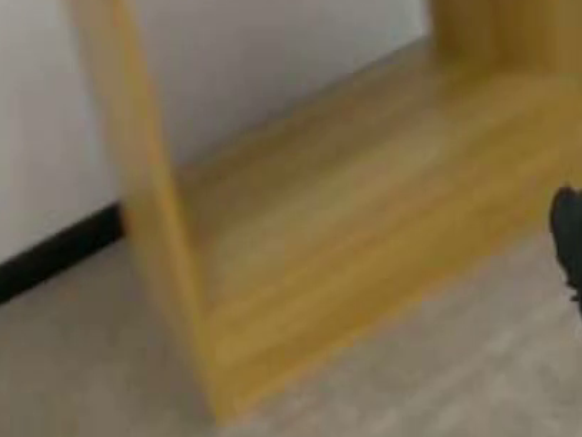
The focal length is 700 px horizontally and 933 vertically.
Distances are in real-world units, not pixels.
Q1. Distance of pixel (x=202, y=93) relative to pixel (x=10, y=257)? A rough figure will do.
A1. 402 mm

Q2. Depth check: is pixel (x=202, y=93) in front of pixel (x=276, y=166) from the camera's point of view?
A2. nope

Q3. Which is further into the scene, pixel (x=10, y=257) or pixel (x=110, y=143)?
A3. pixel (x=10, y=257)

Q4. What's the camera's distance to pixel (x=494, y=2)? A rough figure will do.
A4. 1065 mm

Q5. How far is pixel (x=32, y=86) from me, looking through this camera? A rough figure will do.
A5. 1111 mm

